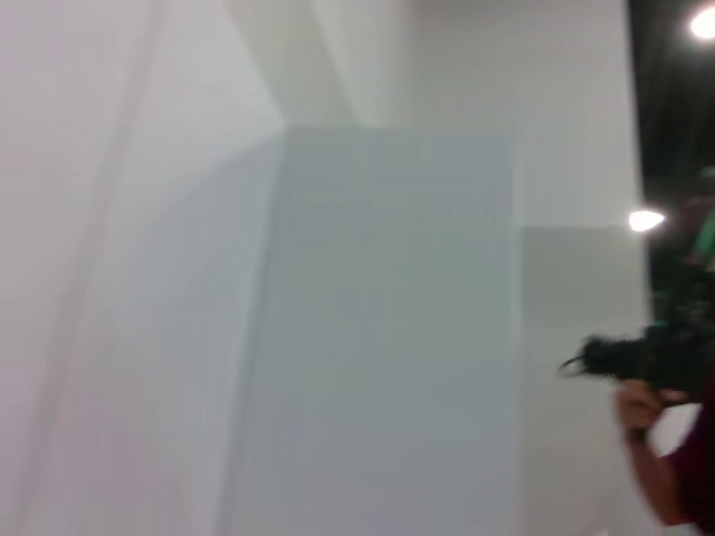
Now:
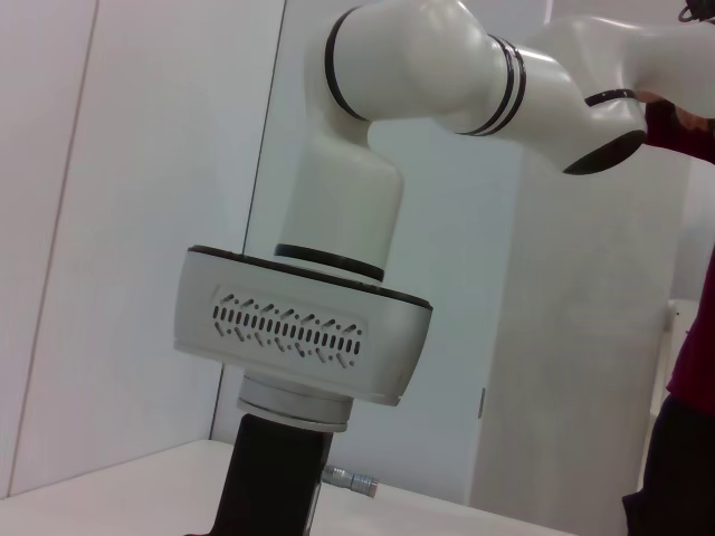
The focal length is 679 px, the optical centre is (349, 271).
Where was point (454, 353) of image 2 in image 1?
out of view
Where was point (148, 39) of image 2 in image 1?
[116, 341]
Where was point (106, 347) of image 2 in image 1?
out of view
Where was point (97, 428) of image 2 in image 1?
out of view
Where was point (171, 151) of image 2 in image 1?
[128, 460]
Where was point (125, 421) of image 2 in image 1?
out of view
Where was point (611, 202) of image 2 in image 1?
[583, 482]
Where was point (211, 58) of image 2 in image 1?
[180, 354]
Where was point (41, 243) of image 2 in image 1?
out of view
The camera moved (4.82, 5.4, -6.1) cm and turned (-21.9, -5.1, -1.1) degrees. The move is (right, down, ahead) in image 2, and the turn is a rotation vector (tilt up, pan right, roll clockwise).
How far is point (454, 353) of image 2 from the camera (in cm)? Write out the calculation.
Match in image 1: out of view, so can't triangulate
Depth ≈ 96.6 cm
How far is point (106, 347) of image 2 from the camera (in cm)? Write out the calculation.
Match in image 1: out of view, so can't triangulate
Depth ≈ 76.9 cm
